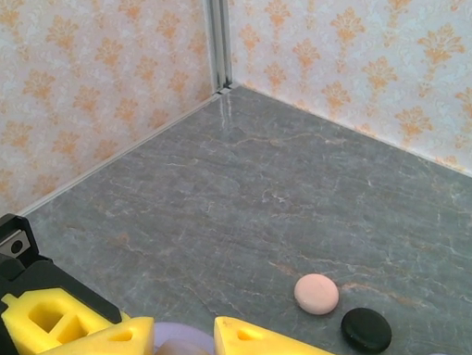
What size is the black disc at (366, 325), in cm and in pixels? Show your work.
True size: about 4.6 cm
Edges: (366, 308), (366, 351)
Apparent size = 351 - 308 = 43 px
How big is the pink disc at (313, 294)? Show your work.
True size: about 4.9 cm
Edges: (294, 294), (338, 294)
Apparent size = 338 - 294 = 44 px
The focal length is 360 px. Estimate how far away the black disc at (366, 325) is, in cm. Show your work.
Distance = focal length * true size / apparent size = 360 * 4.6 / 43 = 38.5 cm
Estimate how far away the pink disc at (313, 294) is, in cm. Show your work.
Distance = focal length * true size / apparent size = 360 * 4.9 / 44 = 40.1 cm
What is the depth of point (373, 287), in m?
0.432
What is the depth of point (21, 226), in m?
0.159
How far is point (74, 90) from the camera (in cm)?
66.3
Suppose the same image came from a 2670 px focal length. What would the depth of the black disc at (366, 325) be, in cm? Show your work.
Distance = focal length * true size / apparent size = 2670 * 4.6 / 43 = 285.6 cm
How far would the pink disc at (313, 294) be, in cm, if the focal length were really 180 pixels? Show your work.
Distance = focal length * true size / apparent size = 180 * 4.9 / 44 = 20.0 cm
